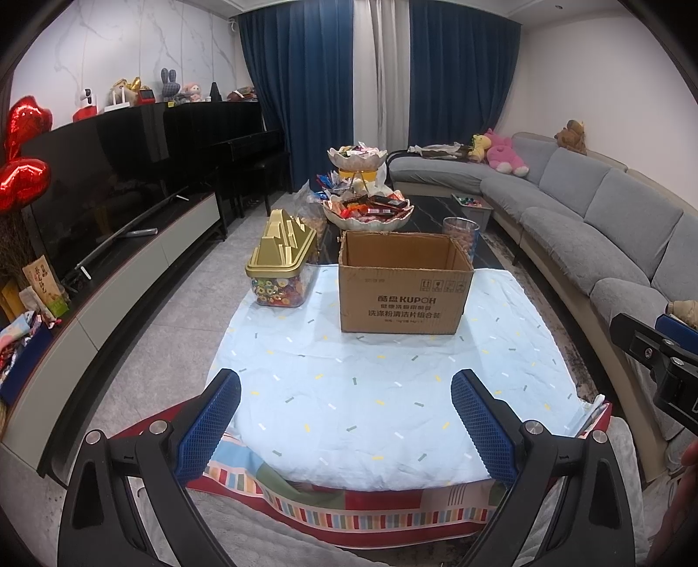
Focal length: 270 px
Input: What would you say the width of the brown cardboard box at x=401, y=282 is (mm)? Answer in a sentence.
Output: The brown cardboard box at x=401, y=282 has a width of 229 mm.
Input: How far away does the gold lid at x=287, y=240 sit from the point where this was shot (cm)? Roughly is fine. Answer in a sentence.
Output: The z-distance from the camera to the gold lid at x=287, y=240 is 56 cm.
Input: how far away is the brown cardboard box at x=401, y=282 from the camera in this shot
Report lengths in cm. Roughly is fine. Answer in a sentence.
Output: The z-distance from the camera to the brown cardboard box at x=401, y=282 is 44 cm.
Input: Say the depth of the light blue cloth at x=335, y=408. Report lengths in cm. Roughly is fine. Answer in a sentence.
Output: The camera is separated from the light blue cloth at x=335, y=408 by 40 cm.
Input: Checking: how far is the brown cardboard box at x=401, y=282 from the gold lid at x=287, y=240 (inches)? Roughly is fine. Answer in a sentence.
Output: The estimated distance from the gold lid at x=287, y=240 to the brown cardboard box at x=401, y=282 is 11 in.
